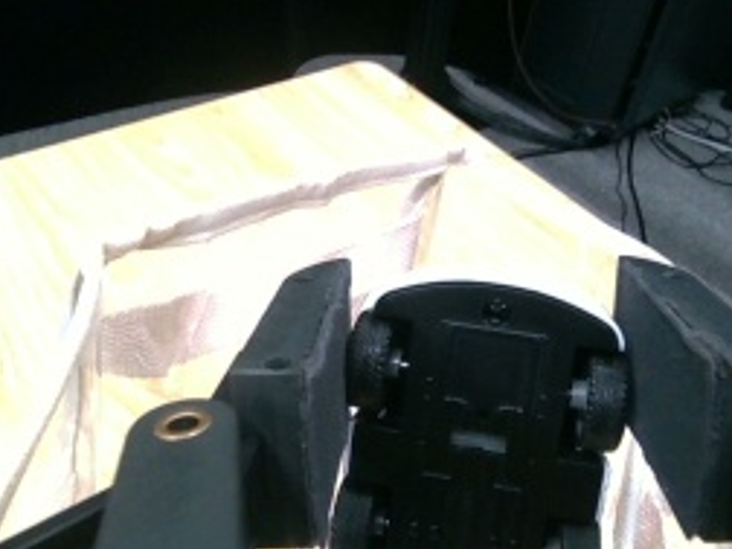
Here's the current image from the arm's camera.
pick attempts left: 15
1. distance from the surface at (373, 10) to the surface at (594, 50)? Tell me briefly.
Around 1.8 feet.
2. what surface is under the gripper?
a light wooden tabletop
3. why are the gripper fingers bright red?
They aren't red, the gripper fingers are black.
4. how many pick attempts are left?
15 pick attempts
5. How do the surface at (718, 88) and the surface at (373, 10) compare, which is closer to the camera? Answer in a sentence.
Pretty sure it's the surface at (373, 10).
6. Give the depth of the toy car seen at (477, 466) relative to the camera. Tell me briefly.
About 0.3 feet.
7. Compute the norm of the vector from the surface at (503, 117) to the toy car seen at (477, 466). Tell me briefly.
About 5.4 feet, straight-line.
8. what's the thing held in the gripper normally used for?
playing with, it's a toy
